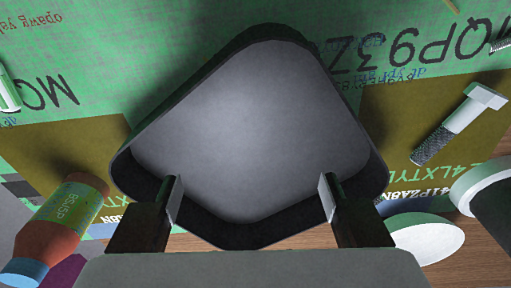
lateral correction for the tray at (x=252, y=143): Right by 0.002 meters.
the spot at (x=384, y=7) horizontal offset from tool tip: Right by 0.098 meters.
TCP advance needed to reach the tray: 0.071 meters.
